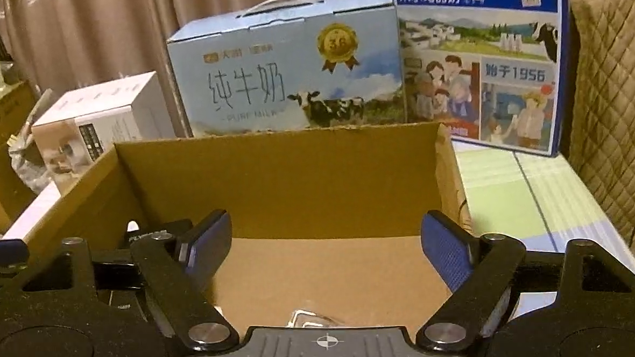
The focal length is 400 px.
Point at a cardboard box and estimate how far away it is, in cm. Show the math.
Location: (317, 62)
Opposite edges: (175, 76), (399, 55)
Size in the image = sqrt((399 - 175)^2 + (76 - 55)^2) = 225 px
True size: about 26.8 cm
Depth = focal length * true size / size in the image = 400 * 26.8 / 225 = 47.6 cm
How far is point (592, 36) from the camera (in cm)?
47.4
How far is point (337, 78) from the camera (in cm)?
47.2
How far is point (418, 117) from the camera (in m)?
0.549
